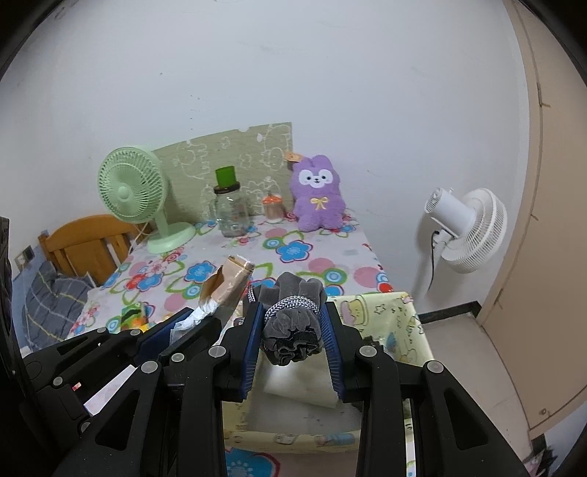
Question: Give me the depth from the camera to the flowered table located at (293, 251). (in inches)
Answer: approx. 20.0 in

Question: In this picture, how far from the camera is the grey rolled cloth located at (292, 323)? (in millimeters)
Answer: approx. 108 mm

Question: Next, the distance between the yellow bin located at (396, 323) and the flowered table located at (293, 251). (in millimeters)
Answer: approx. 308 mm

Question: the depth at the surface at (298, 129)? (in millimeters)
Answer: approx. 579 mm

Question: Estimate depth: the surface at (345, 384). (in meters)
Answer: approx. 0.065 m

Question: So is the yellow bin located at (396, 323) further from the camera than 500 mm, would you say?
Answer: no

